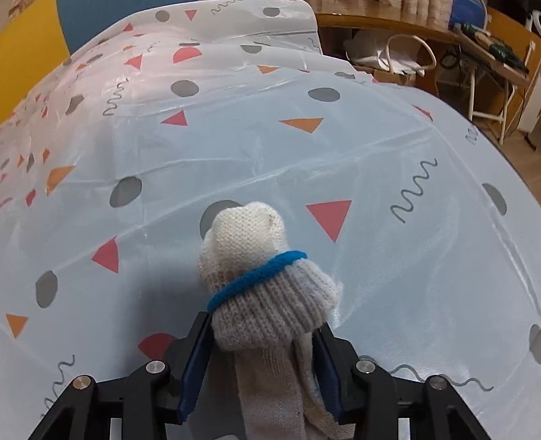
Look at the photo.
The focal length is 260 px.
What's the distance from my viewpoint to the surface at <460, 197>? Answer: 5.9 inches
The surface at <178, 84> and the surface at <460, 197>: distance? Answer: 11.4 inches
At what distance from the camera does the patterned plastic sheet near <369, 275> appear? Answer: 5.0 inches
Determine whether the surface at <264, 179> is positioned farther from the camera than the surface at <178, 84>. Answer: no
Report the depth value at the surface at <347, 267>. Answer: 5.1 inches
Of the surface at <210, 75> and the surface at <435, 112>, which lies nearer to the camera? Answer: the surface at <435, 112>
